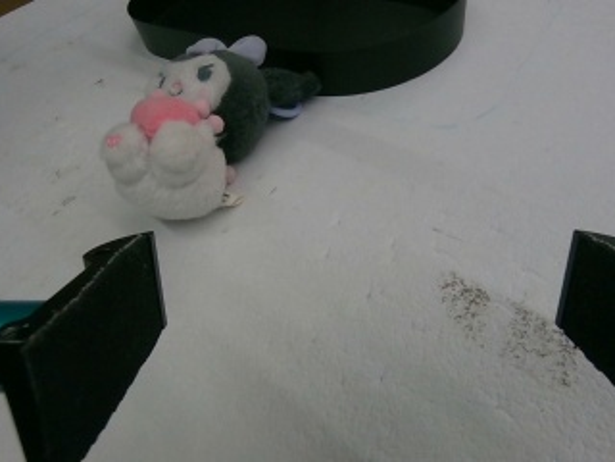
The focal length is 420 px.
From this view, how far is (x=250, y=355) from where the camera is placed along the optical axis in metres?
0.16

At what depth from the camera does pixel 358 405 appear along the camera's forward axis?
0.465 feet

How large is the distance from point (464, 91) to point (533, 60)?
49 mm

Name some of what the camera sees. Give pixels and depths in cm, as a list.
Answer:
- tray [327,58]: 24.5 cm

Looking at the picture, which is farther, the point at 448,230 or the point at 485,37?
the point at 485,37

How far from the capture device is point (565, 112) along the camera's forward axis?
21.2 cm

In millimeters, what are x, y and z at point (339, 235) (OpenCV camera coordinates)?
(15, 2, 191)

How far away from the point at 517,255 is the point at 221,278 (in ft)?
0.41

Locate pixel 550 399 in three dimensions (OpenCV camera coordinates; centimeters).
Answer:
(7.7, 5.3, 13.0)

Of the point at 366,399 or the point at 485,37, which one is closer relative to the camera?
the point at 366,399

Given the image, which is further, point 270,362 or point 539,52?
point 539,52

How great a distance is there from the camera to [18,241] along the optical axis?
233 mm

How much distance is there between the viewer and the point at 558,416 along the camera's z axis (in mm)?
127

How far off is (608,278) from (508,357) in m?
0.07

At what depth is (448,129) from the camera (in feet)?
0.73

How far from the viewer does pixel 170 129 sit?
0.581 feet

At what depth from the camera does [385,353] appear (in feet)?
0.50

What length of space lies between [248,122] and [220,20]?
0.692ft
